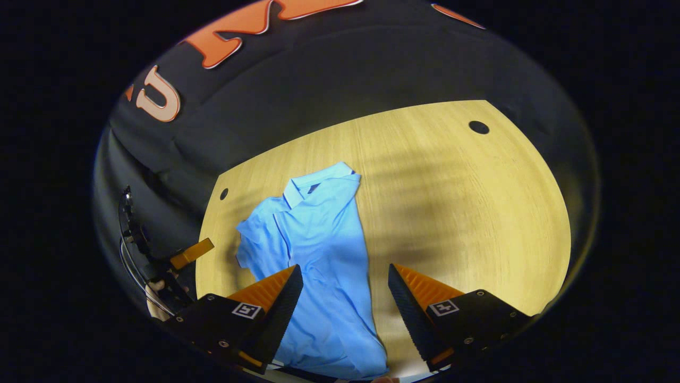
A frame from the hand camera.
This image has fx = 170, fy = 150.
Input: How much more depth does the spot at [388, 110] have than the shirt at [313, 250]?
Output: 130 mm
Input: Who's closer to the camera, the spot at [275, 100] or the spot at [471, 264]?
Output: the spot at [471, 264]
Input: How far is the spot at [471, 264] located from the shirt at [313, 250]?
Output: 274 mm
